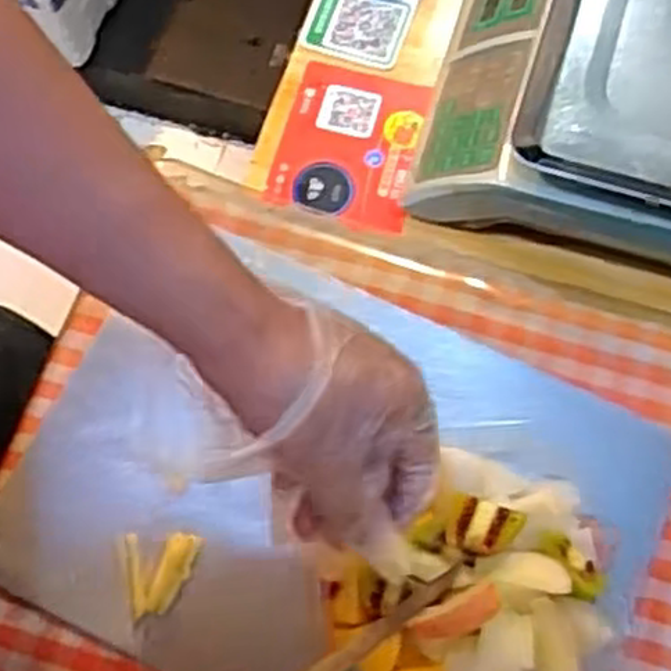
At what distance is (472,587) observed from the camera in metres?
0.494

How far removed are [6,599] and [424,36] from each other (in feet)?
1.914

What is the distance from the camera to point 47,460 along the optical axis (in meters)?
0.573

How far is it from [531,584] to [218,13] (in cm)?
132.9

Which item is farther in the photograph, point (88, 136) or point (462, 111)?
point (462, 111)

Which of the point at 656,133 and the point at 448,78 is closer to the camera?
the point at 656,133

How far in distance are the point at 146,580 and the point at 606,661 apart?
9.99 inches

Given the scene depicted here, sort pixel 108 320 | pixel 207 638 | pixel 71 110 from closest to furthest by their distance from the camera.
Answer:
pixel 71 110
pixel 207 638
pixel 108 320

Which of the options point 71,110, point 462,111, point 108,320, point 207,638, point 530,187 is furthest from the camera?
point 462,111

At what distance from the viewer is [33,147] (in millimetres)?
365

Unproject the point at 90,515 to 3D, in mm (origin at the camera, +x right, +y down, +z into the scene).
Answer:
(-137, 101, 563)

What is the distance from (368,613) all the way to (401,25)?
56.5 cm

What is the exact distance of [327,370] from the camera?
1.354 feet

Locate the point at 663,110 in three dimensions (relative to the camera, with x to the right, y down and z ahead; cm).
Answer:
(24.5, -16.8, 72.0)

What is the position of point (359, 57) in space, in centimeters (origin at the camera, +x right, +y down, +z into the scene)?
(2.2, -25.1, 87.6)

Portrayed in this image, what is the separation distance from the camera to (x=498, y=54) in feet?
2.567

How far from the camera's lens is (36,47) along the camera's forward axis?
1.181 feet

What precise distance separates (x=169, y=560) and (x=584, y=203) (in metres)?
0.385

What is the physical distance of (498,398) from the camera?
580mm

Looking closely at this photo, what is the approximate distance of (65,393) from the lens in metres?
0.585

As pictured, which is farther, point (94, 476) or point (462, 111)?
point (462, 111)

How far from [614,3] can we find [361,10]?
9.53 inches

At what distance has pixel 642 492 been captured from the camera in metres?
0.564
